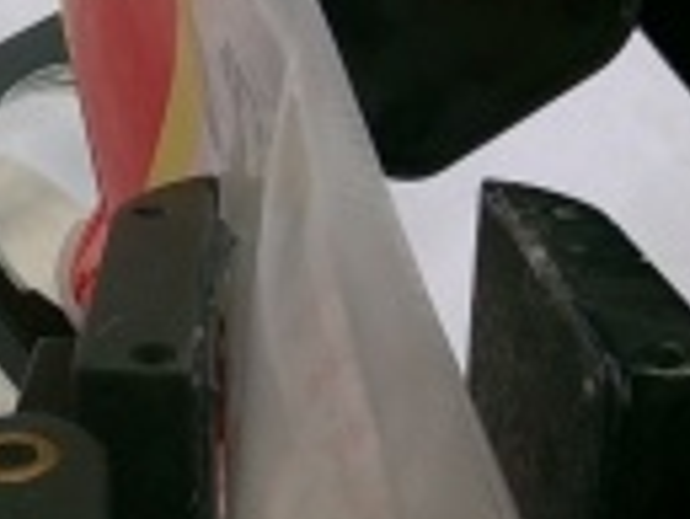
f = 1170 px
How much greater is the camera distance to pixel (457, 104) than to pixel (168, 238)?
1) 130 mm
2) 237 mm
3) 71 mm
4) 39 mm
Answer: 1
Camera-to-pixel (425, 24) range?
1) 228 mm
2) 160 mm
Answer: 1
Pixel (649, 366) closer than pixel (451, 238)?
1) Yes
2) No
Answer: 1
depth of pixel (612, 109)
1) 460 mm
2) 858 mm
3) 1599 mm
Answer: 1
